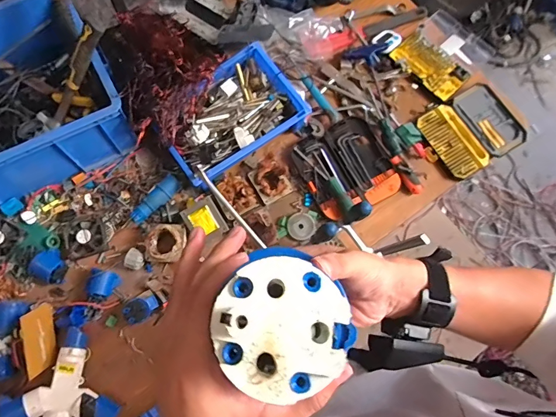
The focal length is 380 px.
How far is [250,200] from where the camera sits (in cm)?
84.8

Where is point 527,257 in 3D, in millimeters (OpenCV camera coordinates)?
(1102, 219, 1752)

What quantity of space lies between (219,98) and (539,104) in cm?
195.2

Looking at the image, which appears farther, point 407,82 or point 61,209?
point 407,82

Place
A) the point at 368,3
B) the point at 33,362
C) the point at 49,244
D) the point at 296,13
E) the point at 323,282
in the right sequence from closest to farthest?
the point at 323,282 → the point at 33,362 → the point at 49,244 → the point at 296,13 → the point at 368,3

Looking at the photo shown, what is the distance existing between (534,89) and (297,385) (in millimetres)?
2540

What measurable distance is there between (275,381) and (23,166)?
83.3 centimetres

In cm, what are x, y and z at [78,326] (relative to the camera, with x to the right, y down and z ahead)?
(-40.5, 23.9, 75.5)

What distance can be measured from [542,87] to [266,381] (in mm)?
2627

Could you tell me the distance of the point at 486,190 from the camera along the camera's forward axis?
1847 millimetres

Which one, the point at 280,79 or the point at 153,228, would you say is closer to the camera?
the point at 153,228

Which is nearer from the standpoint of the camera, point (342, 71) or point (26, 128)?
point (26, 128)

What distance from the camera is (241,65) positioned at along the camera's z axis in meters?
0.878

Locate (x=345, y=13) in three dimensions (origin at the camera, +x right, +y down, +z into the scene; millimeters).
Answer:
(182, -530, 1052)

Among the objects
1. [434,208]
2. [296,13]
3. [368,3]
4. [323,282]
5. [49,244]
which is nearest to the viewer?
[323,282]

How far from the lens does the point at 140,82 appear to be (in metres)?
0.746

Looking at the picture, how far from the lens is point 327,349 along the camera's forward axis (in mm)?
179

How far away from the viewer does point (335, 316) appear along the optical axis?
0.601ft

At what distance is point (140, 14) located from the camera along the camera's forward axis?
771mm

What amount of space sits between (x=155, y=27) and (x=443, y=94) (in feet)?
2.380

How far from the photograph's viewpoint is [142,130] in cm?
80.2

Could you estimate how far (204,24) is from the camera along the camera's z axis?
90.7 cm

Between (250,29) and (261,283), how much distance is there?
2.897ft
